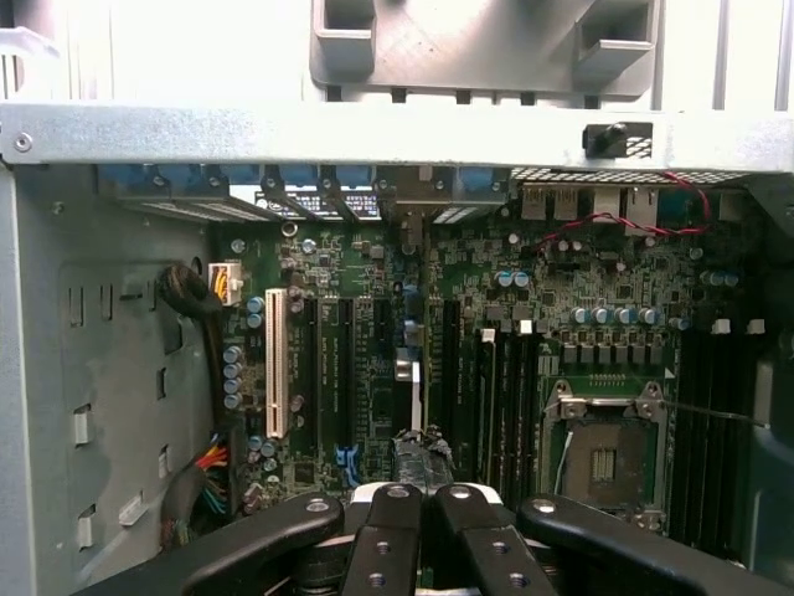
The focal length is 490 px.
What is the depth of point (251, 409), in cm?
29.2
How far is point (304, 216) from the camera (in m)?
0.264
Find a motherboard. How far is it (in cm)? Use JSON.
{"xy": [596, 312], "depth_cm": 28.7}
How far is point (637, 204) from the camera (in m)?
0.256
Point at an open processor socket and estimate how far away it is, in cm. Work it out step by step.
Pixel: (604, 461)
Endpoints: (541, 450), (665, 456)
Size in pixels = √((665 - 541)² + (456 - 450)²) = 124 px
Real size ≈ 7.7 cm
Distance from the camera = focal length × real size / size in pixels = 490 × 7.7 / 124 = 30.4 cm
